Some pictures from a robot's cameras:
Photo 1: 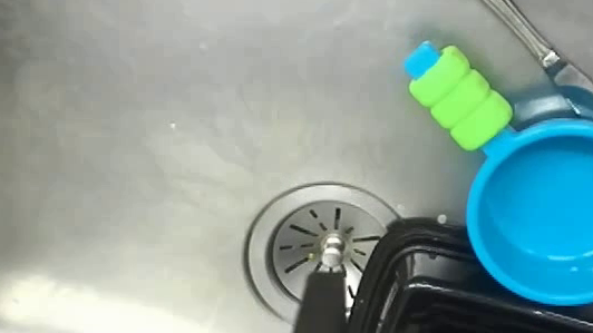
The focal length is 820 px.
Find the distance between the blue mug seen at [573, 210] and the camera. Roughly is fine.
approximately 19in
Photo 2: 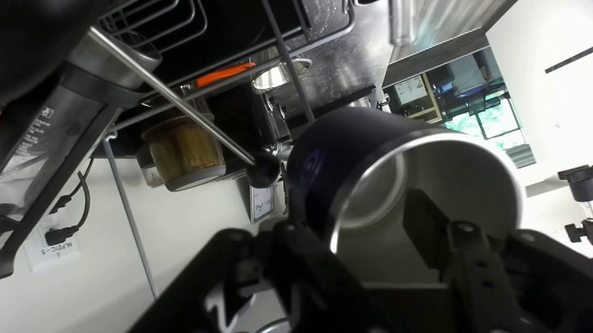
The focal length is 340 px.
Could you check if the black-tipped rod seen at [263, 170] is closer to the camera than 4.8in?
no
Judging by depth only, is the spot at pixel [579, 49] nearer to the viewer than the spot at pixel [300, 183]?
no
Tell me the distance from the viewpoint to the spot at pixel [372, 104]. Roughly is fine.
approximately 57in
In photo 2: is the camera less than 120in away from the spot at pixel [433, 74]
no
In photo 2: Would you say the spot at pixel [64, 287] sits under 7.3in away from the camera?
no
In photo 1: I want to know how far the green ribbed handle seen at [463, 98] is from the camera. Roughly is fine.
approximately 17in
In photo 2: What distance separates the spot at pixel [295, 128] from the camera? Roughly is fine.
approximately 55in
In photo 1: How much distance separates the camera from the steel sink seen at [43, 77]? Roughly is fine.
approximately 21in
